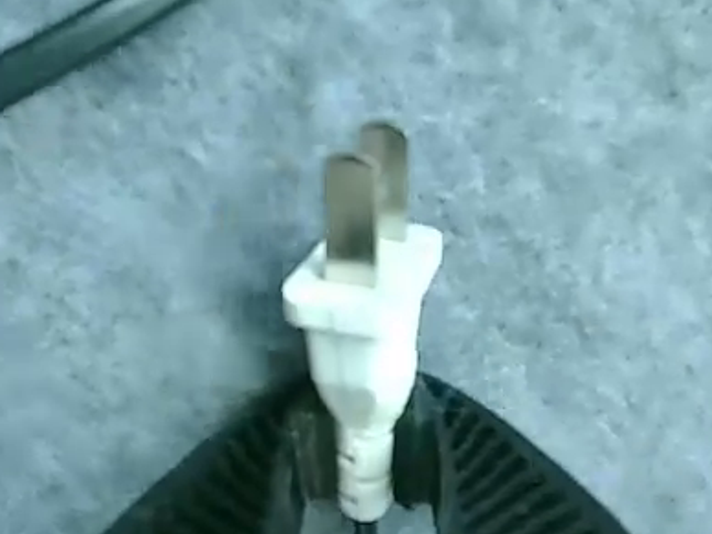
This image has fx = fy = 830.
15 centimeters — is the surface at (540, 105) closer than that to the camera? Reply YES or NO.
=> YES
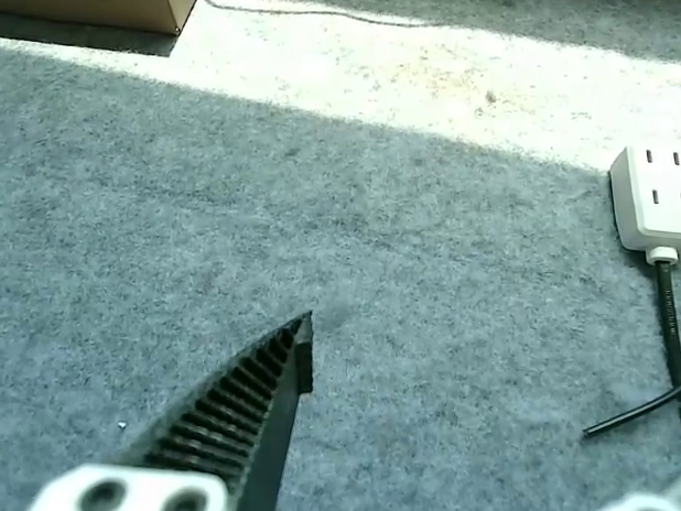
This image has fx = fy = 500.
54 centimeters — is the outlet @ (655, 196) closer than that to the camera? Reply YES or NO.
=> YES
